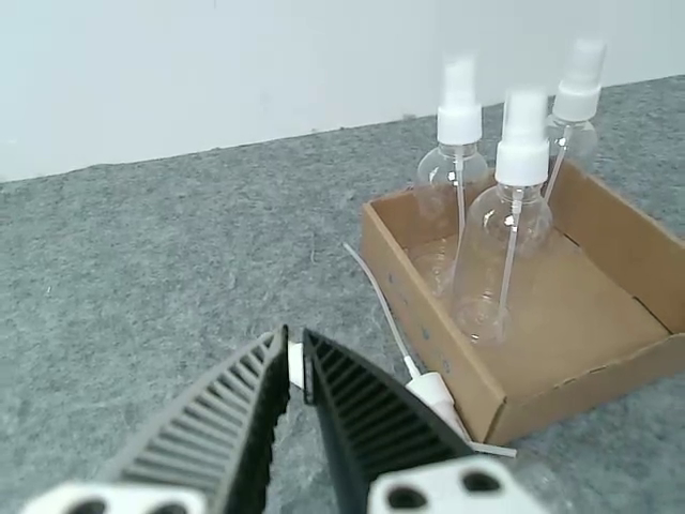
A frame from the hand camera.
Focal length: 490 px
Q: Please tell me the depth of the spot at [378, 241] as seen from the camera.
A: 10.7 in
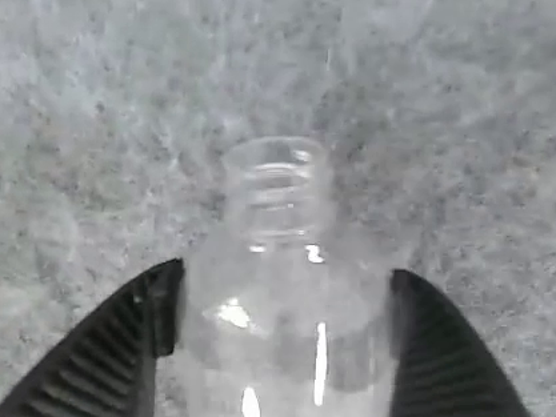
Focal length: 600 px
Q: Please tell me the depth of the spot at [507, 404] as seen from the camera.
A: 3.5 in
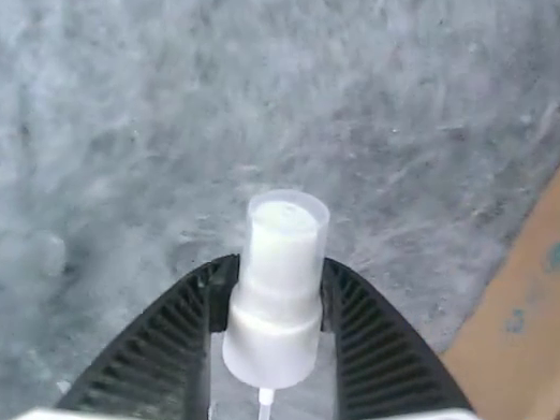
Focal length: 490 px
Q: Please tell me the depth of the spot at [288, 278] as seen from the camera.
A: 4.5 in
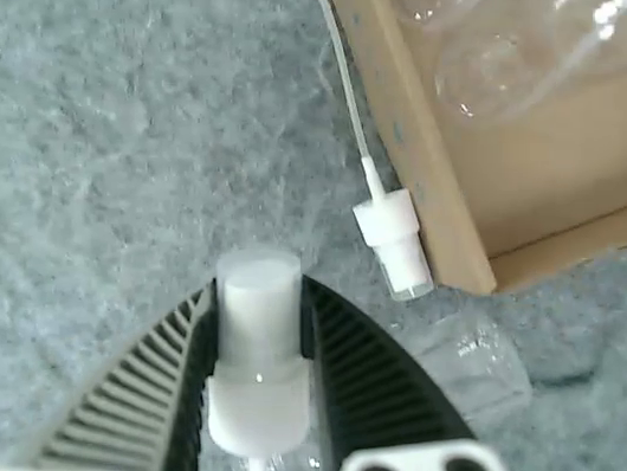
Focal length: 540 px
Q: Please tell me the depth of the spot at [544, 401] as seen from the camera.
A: 8.6 in
